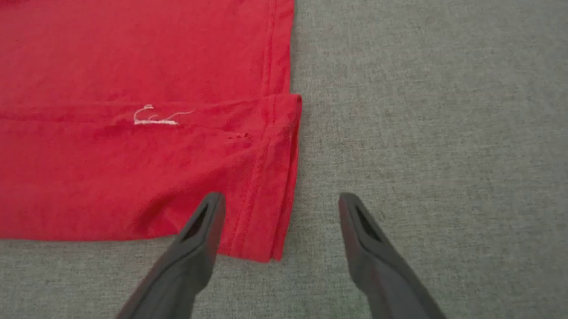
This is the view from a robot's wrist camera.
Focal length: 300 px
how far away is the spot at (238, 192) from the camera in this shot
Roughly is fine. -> 14 centimeters
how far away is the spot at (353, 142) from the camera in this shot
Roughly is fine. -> 16 centimeters
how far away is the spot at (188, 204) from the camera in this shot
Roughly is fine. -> 15 centimeters
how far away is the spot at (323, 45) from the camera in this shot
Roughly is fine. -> 20 centimeters
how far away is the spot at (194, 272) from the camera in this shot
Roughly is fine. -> 8 centimeters
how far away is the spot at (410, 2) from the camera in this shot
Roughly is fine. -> 21 centimeters
